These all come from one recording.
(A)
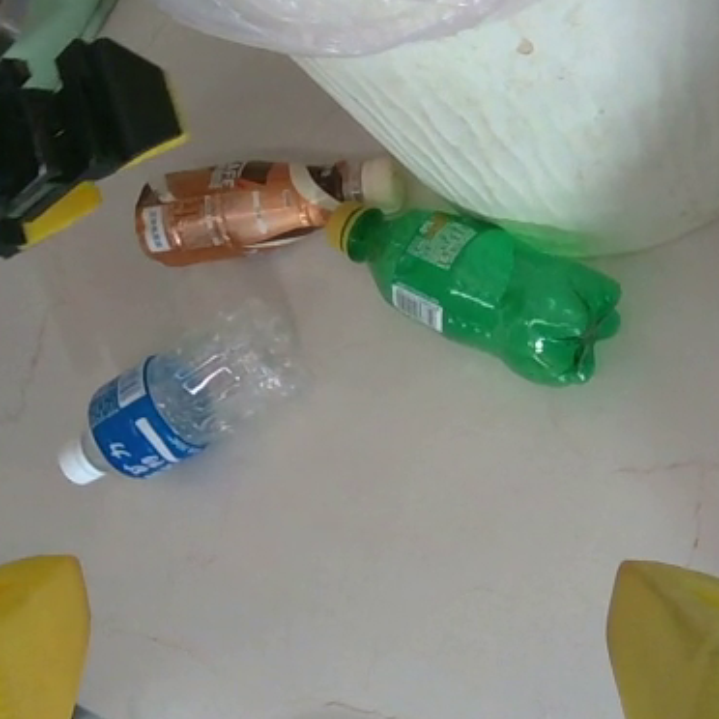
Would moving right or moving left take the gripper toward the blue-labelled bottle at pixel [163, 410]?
left

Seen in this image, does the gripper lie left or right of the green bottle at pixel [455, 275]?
left

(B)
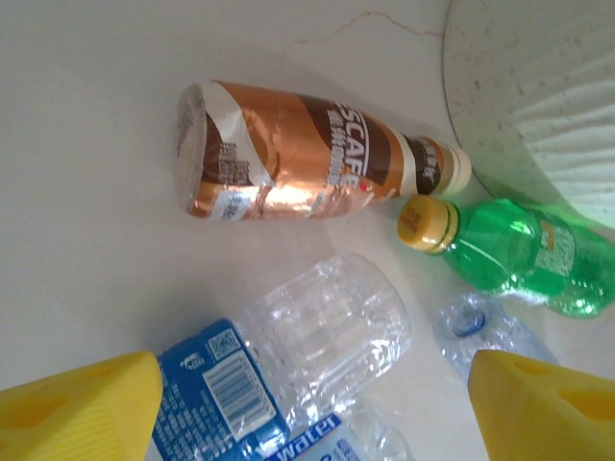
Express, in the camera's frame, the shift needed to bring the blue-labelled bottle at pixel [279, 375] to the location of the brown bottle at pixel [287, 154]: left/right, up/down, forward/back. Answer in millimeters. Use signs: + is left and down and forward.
[-4, -89, -5]

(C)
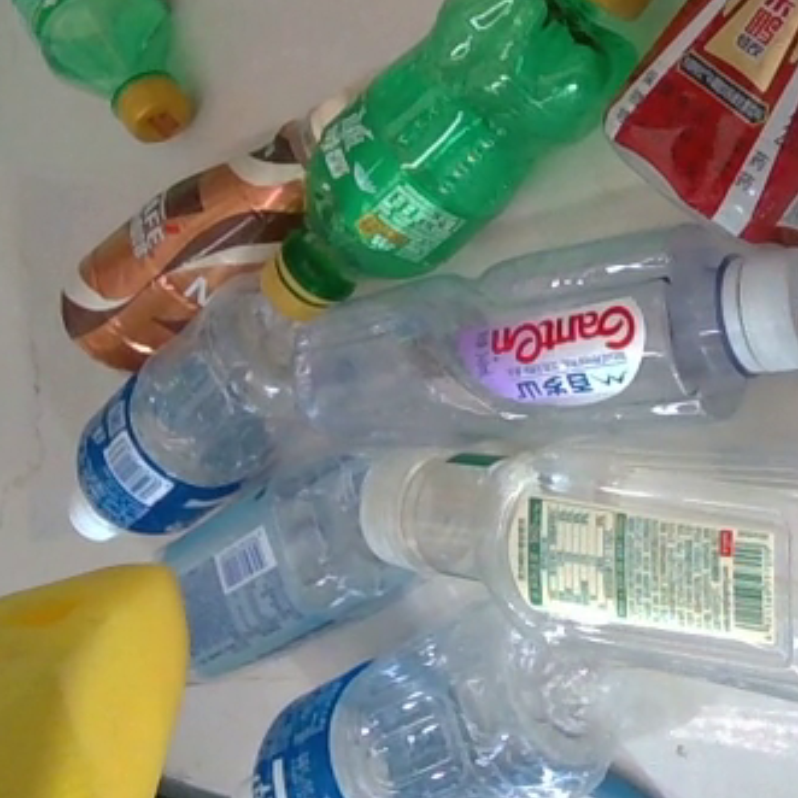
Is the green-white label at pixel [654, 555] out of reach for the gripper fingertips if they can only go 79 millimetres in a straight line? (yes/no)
yes

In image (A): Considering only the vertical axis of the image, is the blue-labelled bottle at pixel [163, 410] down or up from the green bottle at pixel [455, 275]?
down

